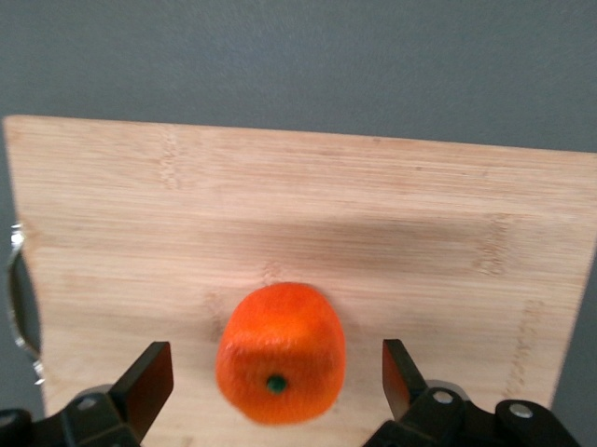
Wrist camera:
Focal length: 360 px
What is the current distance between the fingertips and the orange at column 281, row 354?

Distance is 0.4 cm.

